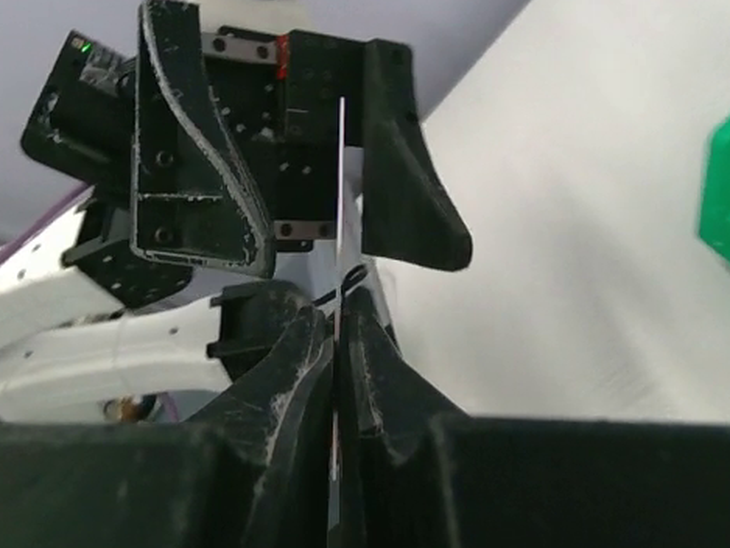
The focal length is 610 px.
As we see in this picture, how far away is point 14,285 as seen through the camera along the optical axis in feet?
1.202

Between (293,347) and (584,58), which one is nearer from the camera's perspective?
(293,347)

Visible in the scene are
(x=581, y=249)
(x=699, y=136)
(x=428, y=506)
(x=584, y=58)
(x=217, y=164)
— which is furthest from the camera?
(x=584, y=58)

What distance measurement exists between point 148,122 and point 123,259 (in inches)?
5.66

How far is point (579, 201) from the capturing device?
42.7cm

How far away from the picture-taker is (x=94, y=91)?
27.7 cm

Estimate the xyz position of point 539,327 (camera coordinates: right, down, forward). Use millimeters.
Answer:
(118, 36, 416)

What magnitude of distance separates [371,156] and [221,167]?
0.265 feet

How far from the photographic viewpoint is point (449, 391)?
46.4 centimetres

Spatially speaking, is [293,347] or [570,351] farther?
[570,351]

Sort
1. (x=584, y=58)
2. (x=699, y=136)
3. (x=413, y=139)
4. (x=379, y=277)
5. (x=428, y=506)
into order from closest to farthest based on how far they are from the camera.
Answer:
1. (x=428, y=506)
2. (x=413, y=139)
3. (x=699, y=136)
4. (x=584, y=58)
5. (x=379, y=277)

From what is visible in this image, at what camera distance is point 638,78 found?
0.422m

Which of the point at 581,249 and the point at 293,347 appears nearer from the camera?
the point at 293,347

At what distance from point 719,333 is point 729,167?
0.287 ft

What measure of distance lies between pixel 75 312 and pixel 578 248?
33.0cm

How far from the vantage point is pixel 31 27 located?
56.5 centimetres

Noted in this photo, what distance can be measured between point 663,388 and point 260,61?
0.881 feet

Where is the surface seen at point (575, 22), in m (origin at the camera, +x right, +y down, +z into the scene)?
(0.173, -0.206, 0.495)

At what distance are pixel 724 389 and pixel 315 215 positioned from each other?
22.3 centimetres

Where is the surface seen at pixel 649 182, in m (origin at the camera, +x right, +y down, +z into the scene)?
(0.180, -0.058, 0.387)

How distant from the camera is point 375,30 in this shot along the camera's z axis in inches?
24.55

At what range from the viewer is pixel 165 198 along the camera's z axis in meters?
0.218

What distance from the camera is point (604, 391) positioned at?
1.192 feet
